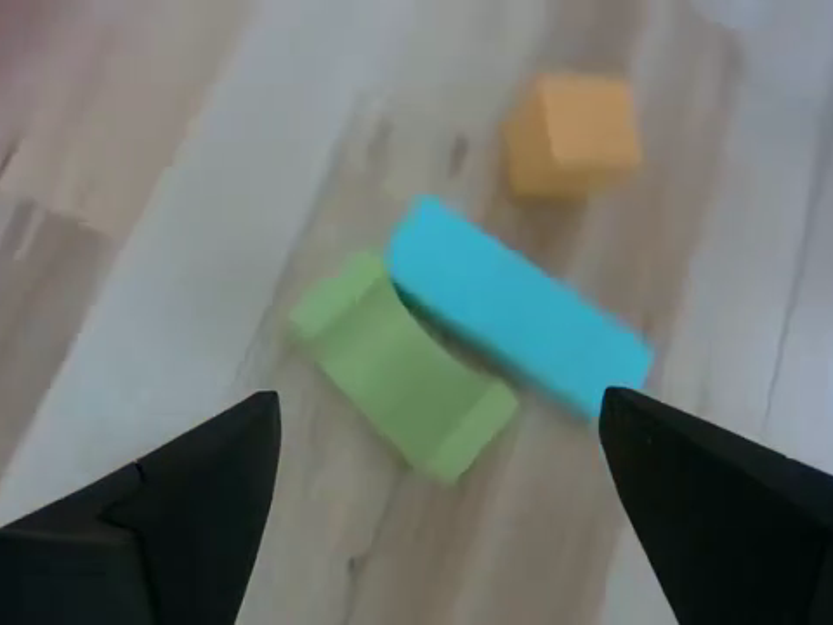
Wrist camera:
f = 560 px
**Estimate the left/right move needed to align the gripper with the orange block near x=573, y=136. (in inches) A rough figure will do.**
2 in to the right

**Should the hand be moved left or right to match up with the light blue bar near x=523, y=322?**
Right

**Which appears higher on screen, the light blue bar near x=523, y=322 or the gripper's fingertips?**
The light blue bar near x=523, y=322

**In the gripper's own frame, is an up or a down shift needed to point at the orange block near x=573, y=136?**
Up

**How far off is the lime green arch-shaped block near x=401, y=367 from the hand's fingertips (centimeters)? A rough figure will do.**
6 cm

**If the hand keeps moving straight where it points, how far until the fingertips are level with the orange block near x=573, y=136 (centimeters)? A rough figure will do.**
8 cm

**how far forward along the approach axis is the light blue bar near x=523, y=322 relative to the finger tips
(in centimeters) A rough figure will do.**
6 cm

